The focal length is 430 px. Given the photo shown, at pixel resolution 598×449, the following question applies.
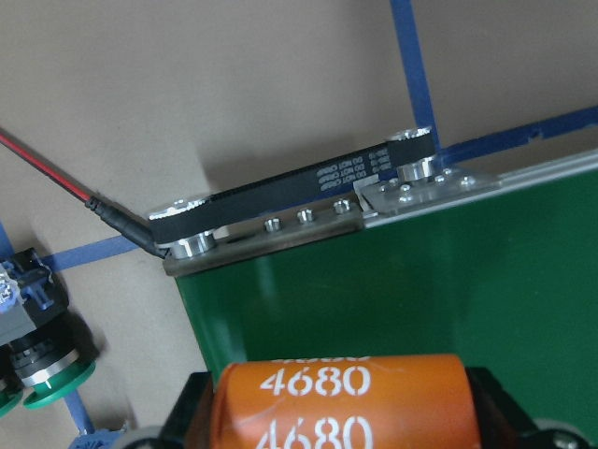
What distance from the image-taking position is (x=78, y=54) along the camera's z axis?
8.55 inches

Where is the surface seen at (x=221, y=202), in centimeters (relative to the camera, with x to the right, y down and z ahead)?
(-3.1, -0.9, 16.7)

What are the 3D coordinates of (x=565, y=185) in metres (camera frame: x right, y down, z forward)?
(0.099, -0.015, 0.162)

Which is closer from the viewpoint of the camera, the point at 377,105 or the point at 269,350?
the point at 269,350

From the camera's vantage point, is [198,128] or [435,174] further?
[198,128]

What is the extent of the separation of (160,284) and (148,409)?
8.3 cm

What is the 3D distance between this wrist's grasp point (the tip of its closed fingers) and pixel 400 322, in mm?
36

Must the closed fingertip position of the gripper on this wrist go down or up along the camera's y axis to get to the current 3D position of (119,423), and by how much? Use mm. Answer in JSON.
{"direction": "down", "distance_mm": 65}

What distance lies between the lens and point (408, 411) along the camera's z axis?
12.5cm

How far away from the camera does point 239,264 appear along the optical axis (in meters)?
0.168

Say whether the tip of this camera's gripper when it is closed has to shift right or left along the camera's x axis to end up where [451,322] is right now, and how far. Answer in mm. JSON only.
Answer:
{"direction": "right", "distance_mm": 48}

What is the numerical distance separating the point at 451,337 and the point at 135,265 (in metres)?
0.171

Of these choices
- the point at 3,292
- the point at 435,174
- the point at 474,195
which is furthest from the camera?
the point at 3,292

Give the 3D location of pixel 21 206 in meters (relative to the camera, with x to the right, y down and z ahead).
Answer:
(-0.153, -0.011, 0.236)

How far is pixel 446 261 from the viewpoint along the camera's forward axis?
168 mm

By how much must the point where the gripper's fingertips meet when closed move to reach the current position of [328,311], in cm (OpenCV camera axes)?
(-0.2, -2.4, 1.3)

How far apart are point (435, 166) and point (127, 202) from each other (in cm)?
16.2

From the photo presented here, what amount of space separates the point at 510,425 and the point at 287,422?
0.197ft

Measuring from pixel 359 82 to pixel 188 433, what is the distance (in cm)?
17.7

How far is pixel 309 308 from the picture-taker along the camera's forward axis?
0.172m

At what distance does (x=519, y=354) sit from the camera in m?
0.178

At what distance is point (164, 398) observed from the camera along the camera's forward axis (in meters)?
0.265

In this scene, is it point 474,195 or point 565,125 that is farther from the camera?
point 565,125

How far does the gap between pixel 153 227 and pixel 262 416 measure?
0.083 metres

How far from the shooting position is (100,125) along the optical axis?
225 mm

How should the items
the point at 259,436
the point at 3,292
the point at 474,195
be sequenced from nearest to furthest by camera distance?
the point at 259,436 → the point at 474,195 → the point at 3,292

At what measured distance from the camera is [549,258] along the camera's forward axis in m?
0.168
